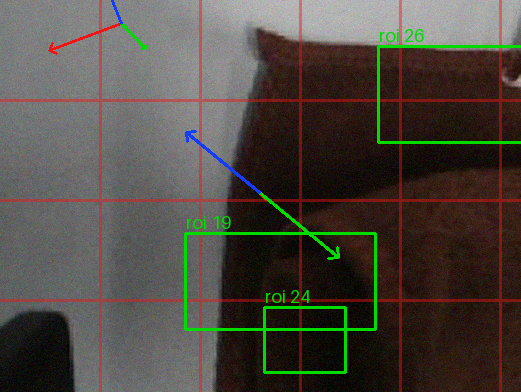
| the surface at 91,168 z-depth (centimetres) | 15.3 |
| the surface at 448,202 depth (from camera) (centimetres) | 15.0 |
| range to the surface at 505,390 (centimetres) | 14.3 |
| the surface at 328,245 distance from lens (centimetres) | 13.9 |
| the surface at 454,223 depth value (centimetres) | 14.7 |
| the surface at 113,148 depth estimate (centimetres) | 15.5 |
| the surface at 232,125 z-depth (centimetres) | 16.2 |
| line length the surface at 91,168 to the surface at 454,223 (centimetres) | 5.9 |
